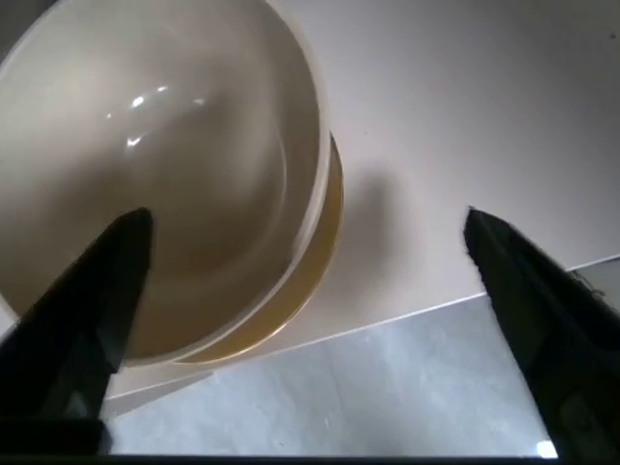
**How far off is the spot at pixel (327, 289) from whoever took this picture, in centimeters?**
19.3cm.

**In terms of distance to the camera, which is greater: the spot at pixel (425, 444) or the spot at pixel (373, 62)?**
The spot at pixel (425, 444), I'd say.

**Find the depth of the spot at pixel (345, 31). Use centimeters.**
I'd estimate 19.2cm.

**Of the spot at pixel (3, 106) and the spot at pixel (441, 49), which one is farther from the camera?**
I think the spot at pixel (441, 49).

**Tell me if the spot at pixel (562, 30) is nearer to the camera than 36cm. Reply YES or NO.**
YES

